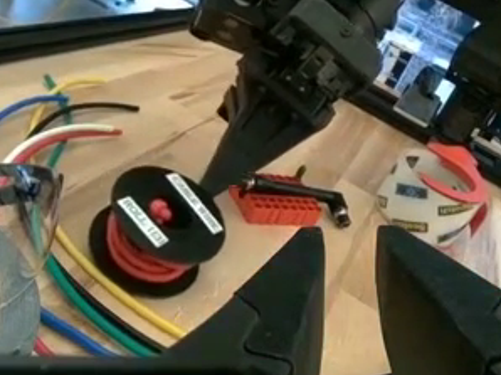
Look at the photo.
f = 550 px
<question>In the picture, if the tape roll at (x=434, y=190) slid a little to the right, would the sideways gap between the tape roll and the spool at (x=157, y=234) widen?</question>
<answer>yes</answer>
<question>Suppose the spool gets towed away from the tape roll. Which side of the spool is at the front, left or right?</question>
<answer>left</answer>
